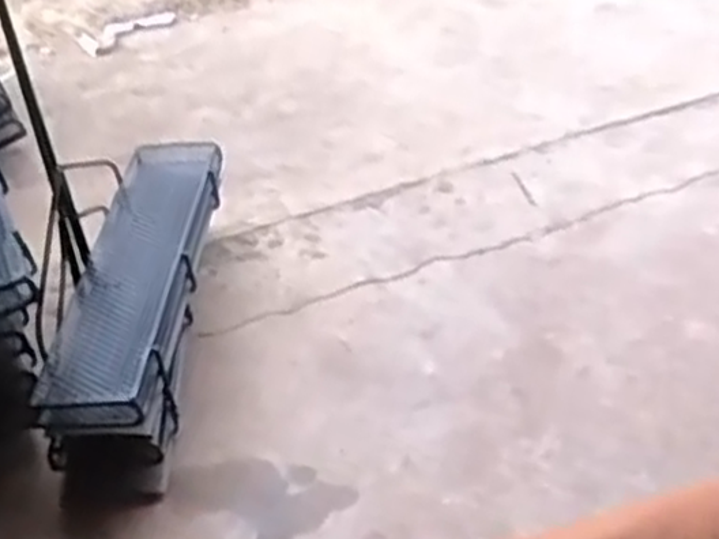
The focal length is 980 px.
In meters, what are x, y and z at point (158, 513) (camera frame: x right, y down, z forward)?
(-0.263, 0.320, 1.276)

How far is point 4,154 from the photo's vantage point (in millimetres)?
1987

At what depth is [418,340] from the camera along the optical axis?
1.514 meters

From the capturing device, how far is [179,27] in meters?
2.621

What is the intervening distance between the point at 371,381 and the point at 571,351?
313 millimetres

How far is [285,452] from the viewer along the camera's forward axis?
139.6 cm

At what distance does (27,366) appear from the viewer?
1.294 metres

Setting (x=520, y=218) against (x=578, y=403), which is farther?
(x=520, y=218)

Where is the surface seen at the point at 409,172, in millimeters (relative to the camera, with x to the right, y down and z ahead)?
(97, -191, 1934)

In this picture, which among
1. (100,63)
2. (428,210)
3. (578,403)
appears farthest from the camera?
(100,63)

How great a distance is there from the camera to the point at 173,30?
8.597 ft

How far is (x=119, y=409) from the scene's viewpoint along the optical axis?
3.974 ft

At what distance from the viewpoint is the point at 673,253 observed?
1.618 meters

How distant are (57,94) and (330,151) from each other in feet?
2.503

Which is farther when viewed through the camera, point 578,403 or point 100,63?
point 100,63

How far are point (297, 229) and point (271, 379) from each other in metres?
0.359

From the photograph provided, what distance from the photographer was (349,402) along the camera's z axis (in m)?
1.451

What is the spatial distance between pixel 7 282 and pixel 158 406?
0.259m

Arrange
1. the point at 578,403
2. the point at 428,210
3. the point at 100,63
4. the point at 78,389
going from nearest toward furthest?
the point at 78,389
the point at 578,403
the point at 428,210
the point at 100,63

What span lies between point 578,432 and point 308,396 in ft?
1.283

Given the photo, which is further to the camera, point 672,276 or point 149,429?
point 672,276

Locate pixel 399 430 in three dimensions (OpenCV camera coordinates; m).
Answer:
(0.057, 0.229, 1.396)

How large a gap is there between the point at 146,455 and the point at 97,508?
0.093 m
